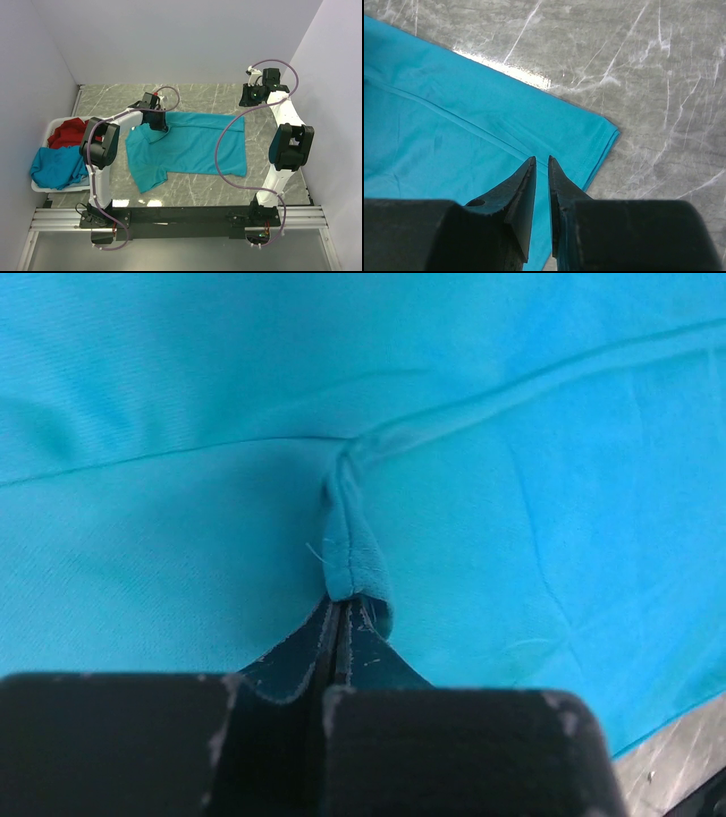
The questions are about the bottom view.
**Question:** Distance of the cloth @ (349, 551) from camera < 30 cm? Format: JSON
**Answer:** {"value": true}

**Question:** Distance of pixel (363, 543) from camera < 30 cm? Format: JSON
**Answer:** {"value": true}

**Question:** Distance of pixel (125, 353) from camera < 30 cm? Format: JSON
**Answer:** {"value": true}

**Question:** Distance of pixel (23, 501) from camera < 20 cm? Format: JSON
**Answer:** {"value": true}

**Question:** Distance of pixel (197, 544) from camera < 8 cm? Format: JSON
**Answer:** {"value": false}

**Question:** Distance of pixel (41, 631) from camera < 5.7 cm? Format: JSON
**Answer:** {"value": false}

